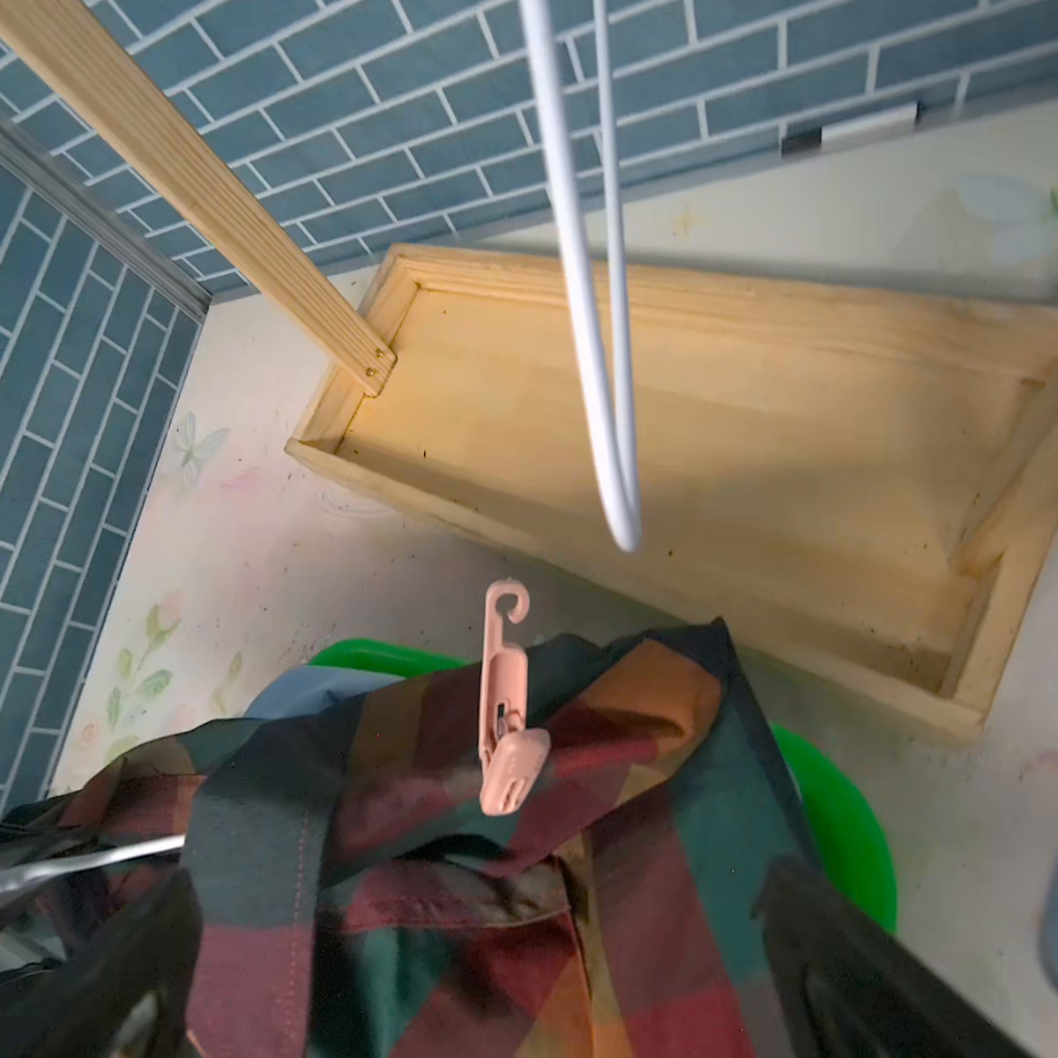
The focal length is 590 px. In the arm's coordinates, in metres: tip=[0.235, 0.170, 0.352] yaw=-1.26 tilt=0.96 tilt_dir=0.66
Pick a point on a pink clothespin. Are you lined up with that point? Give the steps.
Pink clothespin: at (515, 743)
Spot straight below the gripper: (657, 855)
Error right in the picture ~ -0.024 m
Error up in the picture ~ 0.030 m
Picture right, in the arm's axes = (cos(yaw), sin(yaw)) = (cos(-1.26), sin(-1.26)) = (0.306, -0.952)
Picture up, in the arm's axes = (-sin(yaw), cos(yaw)) = (0.952, 0.306)
Move = error right * picture right + error up * picture up = -0.024 * (0.306, -0.952) + 0.030 * (0.952, 0.306) = (0.021, 0.032) m
Goal = tip + move = (0.235, 0.170) + (0.021, 0.032) = (0.256, 0.202) m
Length of the move = sqrt(0.021**2 + 0.032**2) = 0.038 m
Lined up (within 0.02 m)? 0.038 >= 0.02, so no
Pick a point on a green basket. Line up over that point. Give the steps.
Green basket: at (850, 839)
Spot straight below the gripper: (657, 855)
Error right in the picture ~ 0.072 m
Error up in the picture ~ 0.005 m
Picture right, in the arm's axes = (cos(yaw), sin(yaw)) = (cos(-1.26), sin(-1.26)) = (0.306, -0.952)
Picture up, in the arm's axes = (-sin(yaw), cos(yaw)) = (0.952, 0.306)
Move = error right * picture right + error up * picture up = 0.072 * (0.306, -0.952) + 0.005 * (0.952, 0.306) = (0.027, -0.067) m
Goal = tip + move = (0.235, 0.170) + (0.027, -0.067) = (0.262, 0.103) m
Length of the move = sqrt(0.027**2 + (-0.067)**2) = 0.072 m
Lined up before the move (within 0.02 m)? 0.072 >= 0.02, so no
